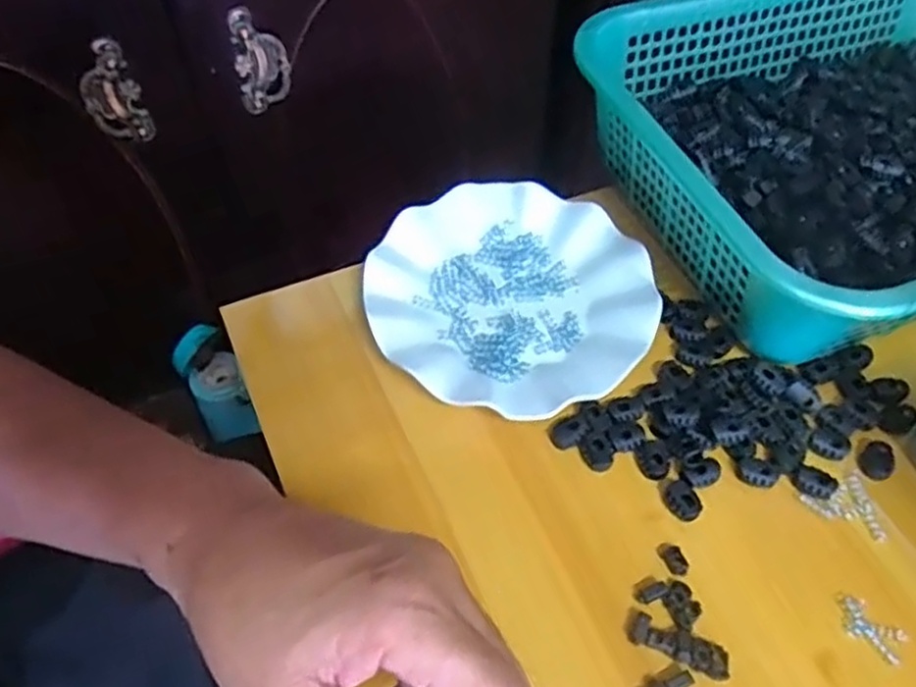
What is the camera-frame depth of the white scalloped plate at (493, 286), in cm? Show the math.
Edge pixels: (363, 301), (661, 301)
Physical size parallel to the image plane ≈ 19.4 cm
Apparent size = 661 − 363 = 298 px
Focal length ≈ 760 px
Distance from the camera = focal length × physical size ÷ apparent size = 760 × 19.4 ÷ 298 = 49.5 cm
